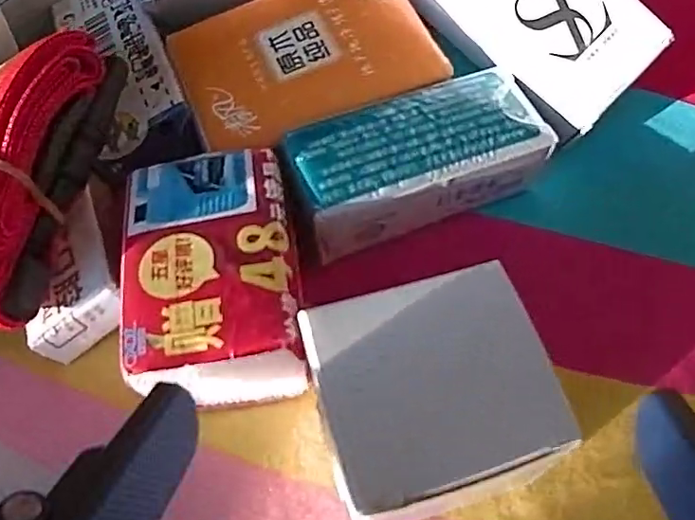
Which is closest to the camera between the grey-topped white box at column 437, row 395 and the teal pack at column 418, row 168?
The grey-topped white box, by the look of it.
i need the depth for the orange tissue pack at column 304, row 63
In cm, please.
15.0 cm from the camera.
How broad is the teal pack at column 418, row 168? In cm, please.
3.4 cm wide.
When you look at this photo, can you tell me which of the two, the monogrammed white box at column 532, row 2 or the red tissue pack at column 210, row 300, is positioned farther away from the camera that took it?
Looks like the monogrammed white box.
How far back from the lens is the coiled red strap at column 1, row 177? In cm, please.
10.0 cm from the camera.
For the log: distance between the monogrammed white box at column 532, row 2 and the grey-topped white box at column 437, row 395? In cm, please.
Looks like 11.1 cm.
